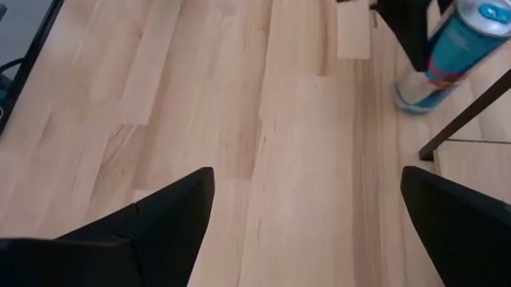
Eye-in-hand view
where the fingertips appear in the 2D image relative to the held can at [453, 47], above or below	Below.
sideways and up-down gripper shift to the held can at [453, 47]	Right: 127 mm, then up: 34 mm.
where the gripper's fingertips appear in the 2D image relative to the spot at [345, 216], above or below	Above.
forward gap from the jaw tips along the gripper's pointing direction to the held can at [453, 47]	149 mm.
